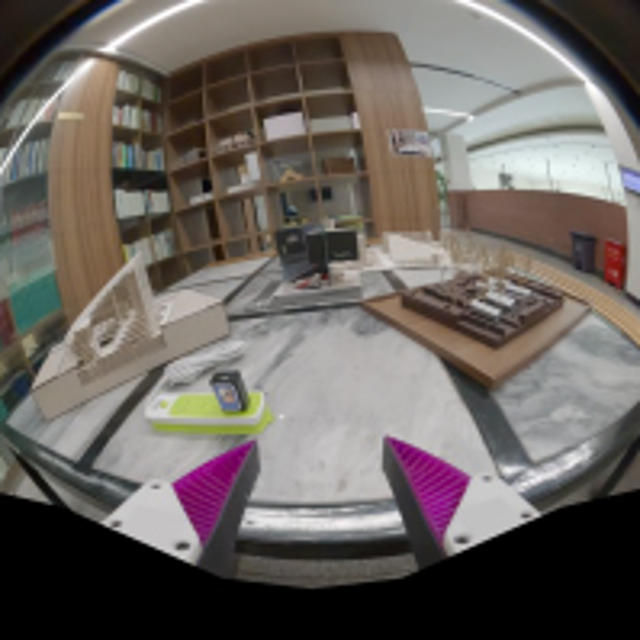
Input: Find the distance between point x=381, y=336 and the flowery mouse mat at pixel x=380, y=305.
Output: can't see any flowery mouse mat
Input: Estimate the camera's range to the white model-like structure at pixel x=94, y=348.
Output: 45.0 centimeters
